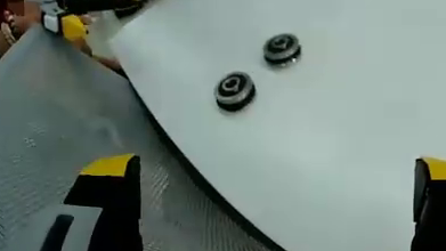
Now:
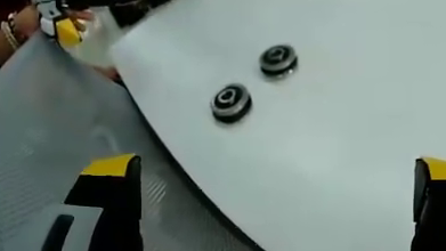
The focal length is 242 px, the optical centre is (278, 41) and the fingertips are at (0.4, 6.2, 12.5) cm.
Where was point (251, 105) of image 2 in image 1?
[255, 94]
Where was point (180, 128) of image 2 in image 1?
[183, 117]
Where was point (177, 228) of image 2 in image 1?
[181, 219]
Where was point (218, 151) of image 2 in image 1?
[222, 140]
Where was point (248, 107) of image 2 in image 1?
[251, 96]
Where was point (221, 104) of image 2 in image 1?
[225, 92]
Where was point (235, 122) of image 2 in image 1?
[239, 110]
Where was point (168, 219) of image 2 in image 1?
[171, 210]
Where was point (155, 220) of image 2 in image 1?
[158, 213]
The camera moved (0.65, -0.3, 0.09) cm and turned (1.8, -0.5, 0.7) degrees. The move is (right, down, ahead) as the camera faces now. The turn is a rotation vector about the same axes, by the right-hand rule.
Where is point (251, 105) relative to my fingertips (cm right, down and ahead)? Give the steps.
Same point in image 1: (255, 94)
Lens distortion: small
Corrected for the turn = (255, 94) rotated by (-1.8, 0.5, -0.7) degrees = (258, 102)
Shift in x = 258 - 251 = 7 px, too small to triangulate
Depth by eye ≈ 23.9 cm
Right of the camera ≈ -2.7 cm
Down from the camera ≈ 6.5 cm
Offset = (right, down, depth) - fingertips = (-2.7, 6.5, 23.9) - (0.4, 6.2, 12.5) = (-3.1, 0.3, 11.4) cm
Between the fingers? no
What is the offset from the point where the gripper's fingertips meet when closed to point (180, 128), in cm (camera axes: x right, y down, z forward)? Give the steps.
Same point in image 1: (183, 117)
Lens distortion: too large to triangulate
Depth by eye ≈ 24.2 cm
Right of the camera ≈ -10.8 cm
Down from the camera ≈ 9.7 cm
Offset = (right, down, depth) - fingertips = (-10.8, 9.7, 24.2) - (0.4, 6.2, 12.5) = (-11.2, 3.5, 11.7) cm
Between the fingers? no
